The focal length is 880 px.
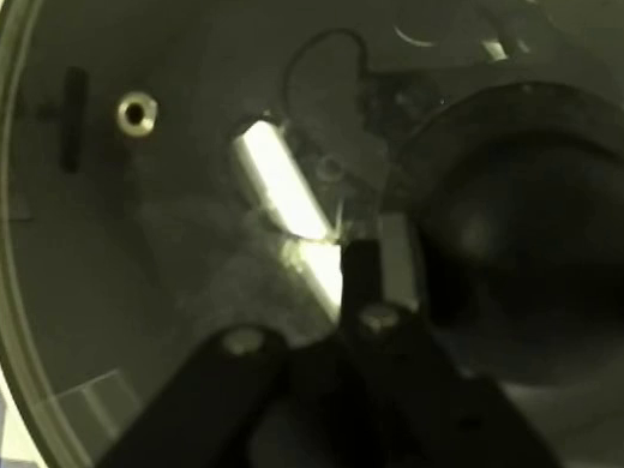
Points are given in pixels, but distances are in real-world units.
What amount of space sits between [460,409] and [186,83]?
132 millimetres

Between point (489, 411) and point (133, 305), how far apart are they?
5.29 inches

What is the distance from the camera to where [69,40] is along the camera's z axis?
0.208m

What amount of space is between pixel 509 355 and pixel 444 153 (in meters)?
0.038

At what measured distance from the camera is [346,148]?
0.205m

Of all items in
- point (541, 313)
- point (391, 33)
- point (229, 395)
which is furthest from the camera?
point (391, 33)

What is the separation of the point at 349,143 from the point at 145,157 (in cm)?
4.9

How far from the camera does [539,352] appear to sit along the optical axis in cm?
15.3

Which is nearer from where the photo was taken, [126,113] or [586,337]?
[586,337]

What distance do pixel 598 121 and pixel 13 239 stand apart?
138 mm

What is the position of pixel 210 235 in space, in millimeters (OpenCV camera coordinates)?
(-24, 0, 215)

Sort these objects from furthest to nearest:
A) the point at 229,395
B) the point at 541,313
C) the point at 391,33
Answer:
the point at 391,33, the point at 541,313, the point at 229,395

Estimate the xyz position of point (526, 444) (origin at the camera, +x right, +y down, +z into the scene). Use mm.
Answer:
(23, 22, 93)

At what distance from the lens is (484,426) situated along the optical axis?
0.096 metres

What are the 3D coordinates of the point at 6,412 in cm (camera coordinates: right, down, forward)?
(-11.0, 6.4, 33.4)

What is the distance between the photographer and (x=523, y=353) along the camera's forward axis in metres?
0.154

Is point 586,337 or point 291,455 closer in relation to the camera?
point 291,455

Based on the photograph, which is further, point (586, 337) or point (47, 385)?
point (47, 385)

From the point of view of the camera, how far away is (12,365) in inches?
8.58

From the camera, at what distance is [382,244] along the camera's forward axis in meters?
0.154

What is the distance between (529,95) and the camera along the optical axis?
0.534 ft

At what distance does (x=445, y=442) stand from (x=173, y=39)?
0.461 feet

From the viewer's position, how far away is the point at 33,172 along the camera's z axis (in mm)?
214
